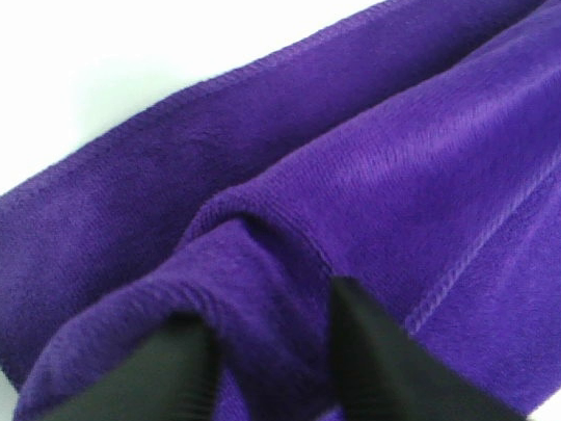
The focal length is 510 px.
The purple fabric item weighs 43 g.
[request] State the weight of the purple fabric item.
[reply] 43 g
[request] What's the z-distance of the cloth near <380, 162> from the camera?
[reply] 14.0cm.
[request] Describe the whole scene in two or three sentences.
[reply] A deep purple piece of soft fabric lies folded and rumpled across a plain white surface. A stitched seam or hem runs along its edges, and dark, blurry gripper fingers show at the bottom of the view.
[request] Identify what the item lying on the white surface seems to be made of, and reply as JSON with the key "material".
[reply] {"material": "soft fabric"}
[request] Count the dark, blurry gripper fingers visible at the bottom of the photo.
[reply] Two fingers
